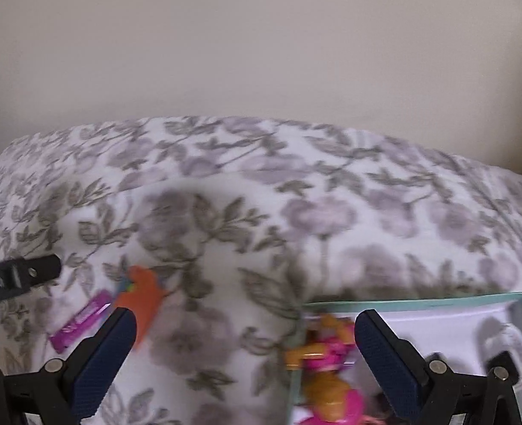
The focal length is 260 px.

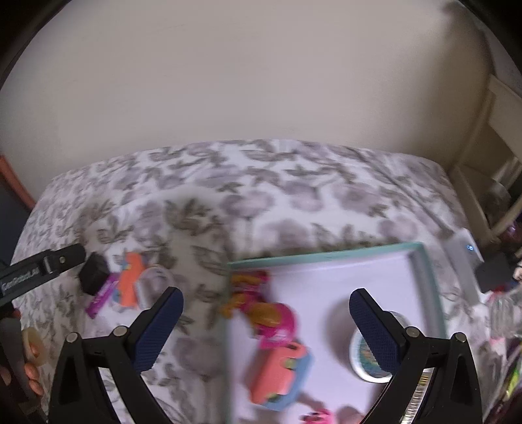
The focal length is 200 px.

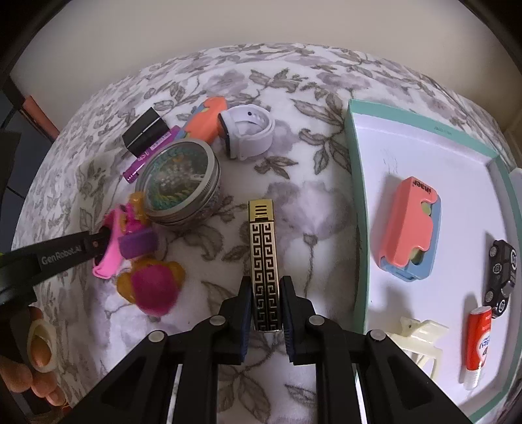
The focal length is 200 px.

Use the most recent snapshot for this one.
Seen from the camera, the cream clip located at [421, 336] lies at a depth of 0.08 m.
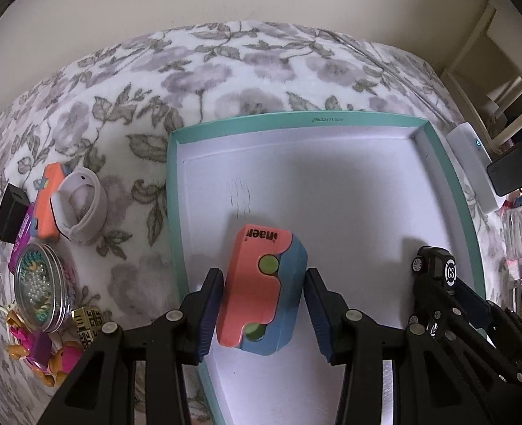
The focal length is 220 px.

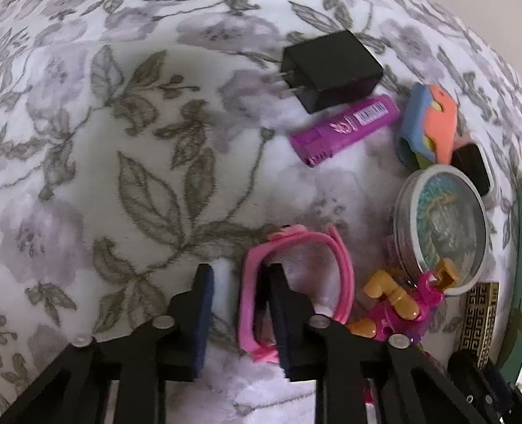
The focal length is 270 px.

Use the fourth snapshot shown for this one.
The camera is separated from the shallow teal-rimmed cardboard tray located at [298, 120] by 0.15 m.
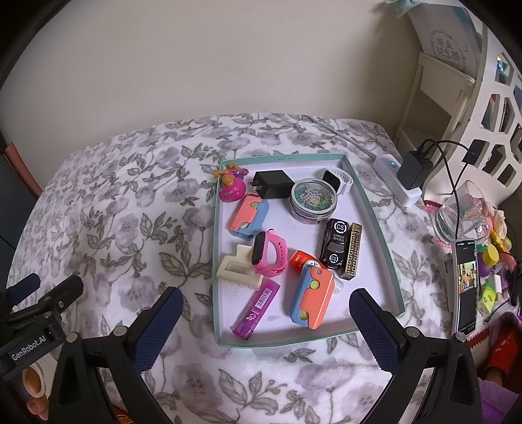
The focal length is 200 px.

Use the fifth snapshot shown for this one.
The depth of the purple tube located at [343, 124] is 0.14 m.
